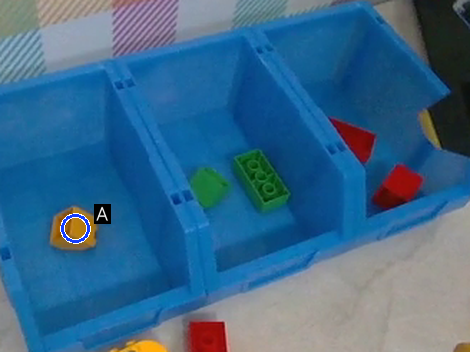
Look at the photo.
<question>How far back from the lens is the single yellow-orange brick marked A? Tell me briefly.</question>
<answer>Its depth is about 53.5 cm.</answer>
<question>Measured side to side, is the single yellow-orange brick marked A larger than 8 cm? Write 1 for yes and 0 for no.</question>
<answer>0</answer>
